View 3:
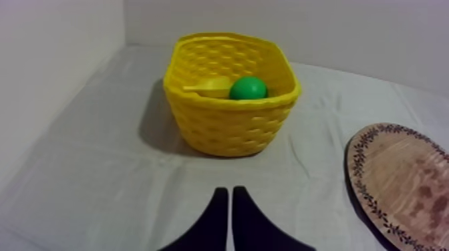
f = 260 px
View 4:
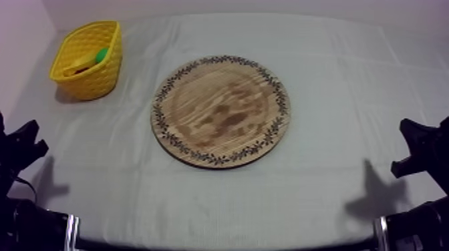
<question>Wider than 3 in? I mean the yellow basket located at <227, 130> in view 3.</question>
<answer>Yes</answer>
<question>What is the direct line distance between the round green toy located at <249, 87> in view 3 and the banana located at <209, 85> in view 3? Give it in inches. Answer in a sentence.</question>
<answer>I get 4.2 in.</answer>
